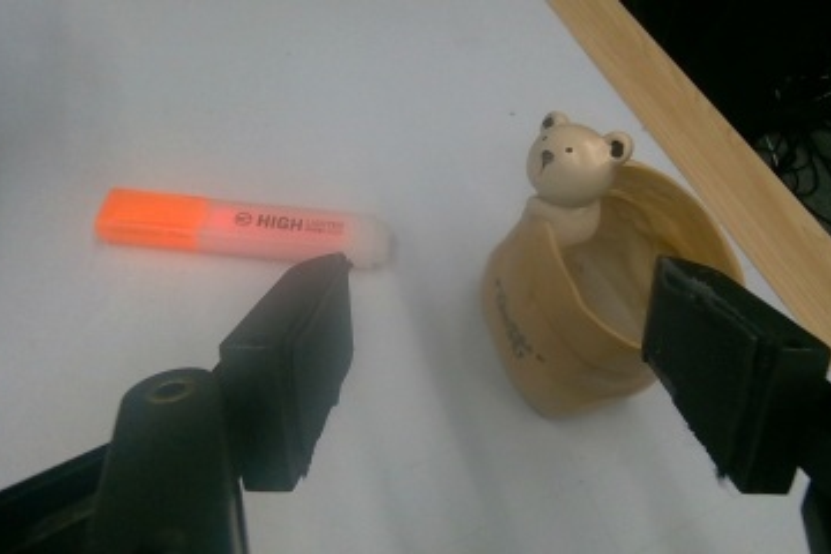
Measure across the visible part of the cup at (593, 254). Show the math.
Physical span ≈ 9.2 cm
Edges: (502, 358), (664, 175)
Apparent span = √((664 - 502)² + (358 - 175)²) = 244 px
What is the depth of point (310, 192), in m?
0.25
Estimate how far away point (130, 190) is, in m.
0.21
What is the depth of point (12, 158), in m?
0.23
